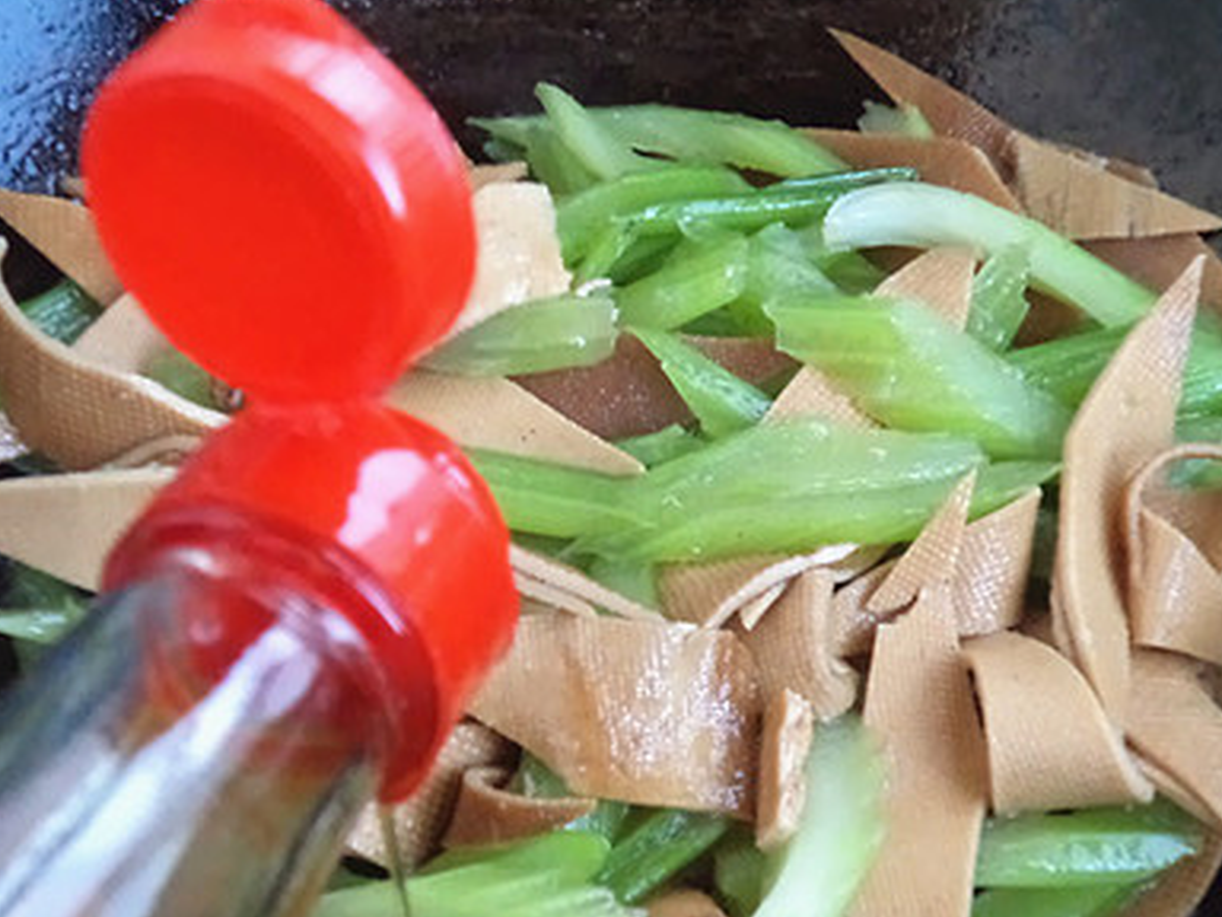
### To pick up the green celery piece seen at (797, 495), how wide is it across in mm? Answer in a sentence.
The green celery piece seen at (797, 495) measures 14 mm across.

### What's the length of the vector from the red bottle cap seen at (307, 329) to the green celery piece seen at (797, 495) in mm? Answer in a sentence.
The green celery piece seen at (797, 495) lies at a distance from the red bottle cap seen at (307, 329) of about 104 mm.

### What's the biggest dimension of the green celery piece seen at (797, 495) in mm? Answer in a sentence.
The true length of the green celery piece seen at (797, 495), not its pixel size, is 62 mm.

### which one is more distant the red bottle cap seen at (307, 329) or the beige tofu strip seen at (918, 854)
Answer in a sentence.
Of the red bottle cap seen at (307, 329) and the beige tofu strip seen at (918, 854), the camera is farther from the beige tofu strip.

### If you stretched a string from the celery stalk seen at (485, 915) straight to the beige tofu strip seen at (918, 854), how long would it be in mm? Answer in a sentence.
The segment joining the celery stalk seen at (485, 915) and the beige tofu strip seen at (918, 854) has a length of 48 mm.

